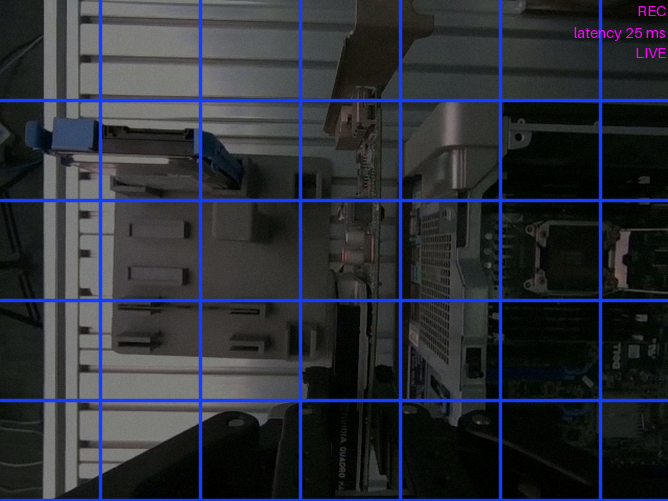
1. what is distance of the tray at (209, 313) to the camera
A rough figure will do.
417 mm
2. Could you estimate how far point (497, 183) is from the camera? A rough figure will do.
398 mm
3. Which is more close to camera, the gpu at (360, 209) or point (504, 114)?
The gpu at (360, 209)
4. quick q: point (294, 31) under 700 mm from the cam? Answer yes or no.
Yes
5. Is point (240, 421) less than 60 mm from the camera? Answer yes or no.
No
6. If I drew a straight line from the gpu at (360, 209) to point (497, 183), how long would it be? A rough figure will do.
298 mm
